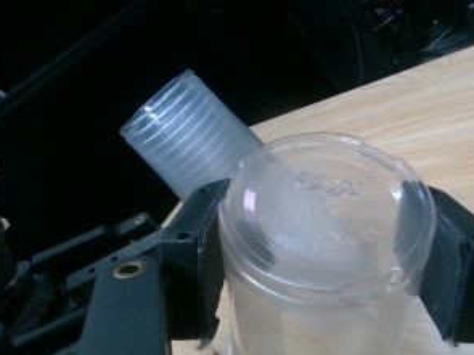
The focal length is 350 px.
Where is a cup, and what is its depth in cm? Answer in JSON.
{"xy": [326, 212], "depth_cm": 8.6}
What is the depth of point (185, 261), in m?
0.071
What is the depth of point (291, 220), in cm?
8.5
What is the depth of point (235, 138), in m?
0.184
